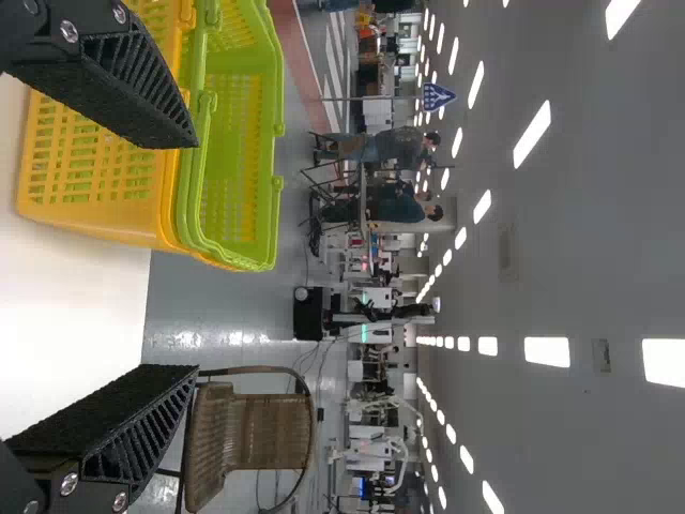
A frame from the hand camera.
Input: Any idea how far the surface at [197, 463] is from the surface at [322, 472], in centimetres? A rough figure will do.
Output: 557 cm
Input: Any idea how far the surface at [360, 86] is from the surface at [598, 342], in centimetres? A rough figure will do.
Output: 712 cm
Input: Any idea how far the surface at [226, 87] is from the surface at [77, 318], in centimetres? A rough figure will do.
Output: 39 cm
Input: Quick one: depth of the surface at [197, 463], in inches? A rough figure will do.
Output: 58 in
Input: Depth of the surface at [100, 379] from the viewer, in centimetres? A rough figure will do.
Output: 57 cm
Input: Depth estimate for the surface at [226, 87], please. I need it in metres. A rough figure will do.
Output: 0.65 m
